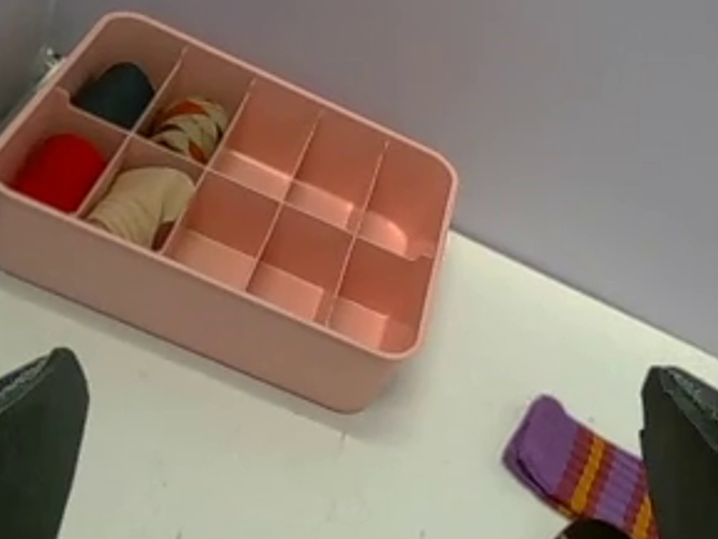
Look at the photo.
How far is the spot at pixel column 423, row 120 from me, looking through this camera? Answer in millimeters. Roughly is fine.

The depth is 818 millimetres.

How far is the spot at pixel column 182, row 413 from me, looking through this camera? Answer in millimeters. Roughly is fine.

The depth is 650 millimetres.

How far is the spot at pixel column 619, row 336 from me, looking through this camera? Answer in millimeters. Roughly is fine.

The depth is 868 millimetres.

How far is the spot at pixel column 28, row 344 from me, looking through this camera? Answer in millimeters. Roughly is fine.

The depth is 641 millimetres.

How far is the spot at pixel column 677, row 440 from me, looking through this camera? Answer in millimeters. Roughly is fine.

The depth is 129 millimetres.

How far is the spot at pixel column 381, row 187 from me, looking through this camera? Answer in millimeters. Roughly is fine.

The depth is 809 millimetres.

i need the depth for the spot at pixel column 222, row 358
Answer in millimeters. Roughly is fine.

It's about 681 millimetres away.

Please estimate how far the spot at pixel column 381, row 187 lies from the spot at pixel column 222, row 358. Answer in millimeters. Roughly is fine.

It's about 215 millimetres.

